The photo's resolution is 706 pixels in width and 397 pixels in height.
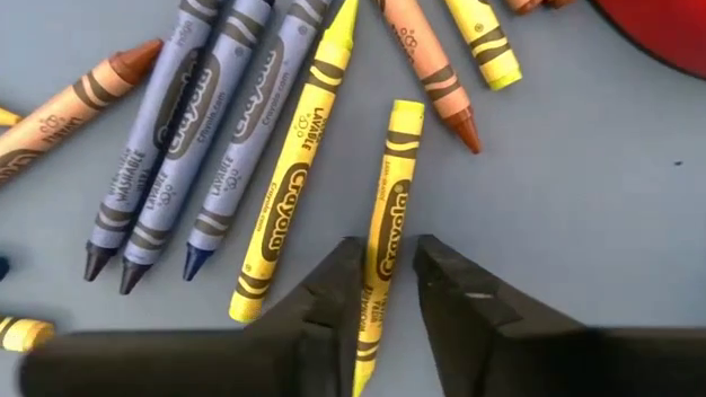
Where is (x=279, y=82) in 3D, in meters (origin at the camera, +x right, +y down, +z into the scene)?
(-0.019, -0.029, 0.092)

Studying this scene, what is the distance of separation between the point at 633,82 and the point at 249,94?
0.105 meters

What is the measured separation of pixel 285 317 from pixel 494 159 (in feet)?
0.242

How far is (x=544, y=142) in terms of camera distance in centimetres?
10.4

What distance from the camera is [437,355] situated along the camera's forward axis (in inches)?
3.46

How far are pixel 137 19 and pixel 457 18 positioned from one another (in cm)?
8.1

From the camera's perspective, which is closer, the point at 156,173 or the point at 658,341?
the point at 658,341

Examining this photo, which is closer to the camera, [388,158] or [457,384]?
[457,384]

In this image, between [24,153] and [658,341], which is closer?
[658,341]

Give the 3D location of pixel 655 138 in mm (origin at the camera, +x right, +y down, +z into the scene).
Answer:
(87, -17, 105)

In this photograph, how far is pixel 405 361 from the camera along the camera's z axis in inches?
4.55

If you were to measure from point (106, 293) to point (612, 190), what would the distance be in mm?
152

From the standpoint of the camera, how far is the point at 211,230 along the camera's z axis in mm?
99

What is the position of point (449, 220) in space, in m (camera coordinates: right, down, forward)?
(0.028, 0.006, 0.107)

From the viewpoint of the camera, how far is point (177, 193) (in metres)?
0.096

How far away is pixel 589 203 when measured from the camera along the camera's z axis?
0.108 metres

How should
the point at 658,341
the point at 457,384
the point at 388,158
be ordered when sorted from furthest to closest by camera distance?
the point at 388,158, the point at 457,384, the point at 658,341

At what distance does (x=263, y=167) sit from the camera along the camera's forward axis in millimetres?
102

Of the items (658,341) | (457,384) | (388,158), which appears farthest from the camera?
(388,158)

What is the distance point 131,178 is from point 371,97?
67 mm

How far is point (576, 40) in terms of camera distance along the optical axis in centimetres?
9.9

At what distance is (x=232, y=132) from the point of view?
9.8cm

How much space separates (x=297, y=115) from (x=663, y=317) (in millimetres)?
130
